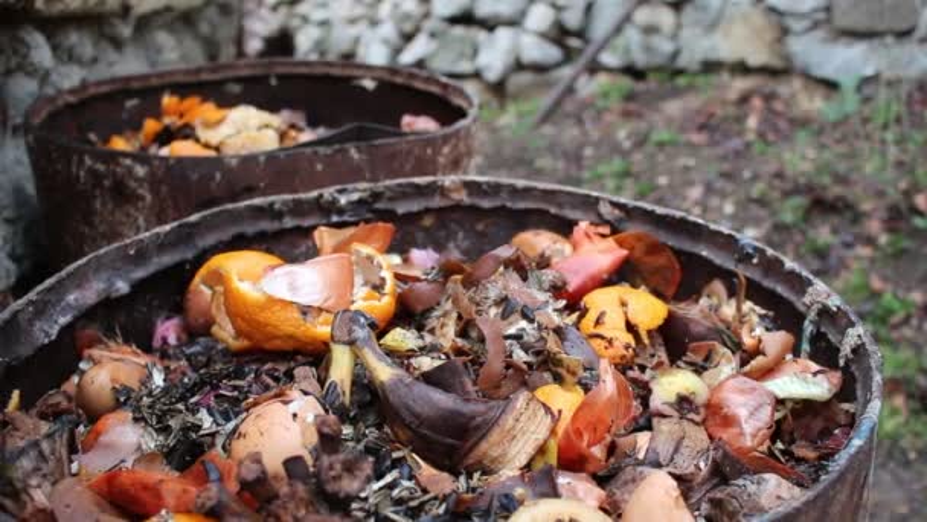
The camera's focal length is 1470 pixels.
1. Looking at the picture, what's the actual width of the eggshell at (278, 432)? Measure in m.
0.04m
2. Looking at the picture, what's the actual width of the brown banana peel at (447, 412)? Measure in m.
0.04m
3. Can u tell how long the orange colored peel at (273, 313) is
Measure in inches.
5in
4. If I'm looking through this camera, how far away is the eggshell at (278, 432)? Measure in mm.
764mm
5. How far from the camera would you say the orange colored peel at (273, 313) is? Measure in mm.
889mm
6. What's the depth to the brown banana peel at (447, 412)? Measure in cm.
80cm
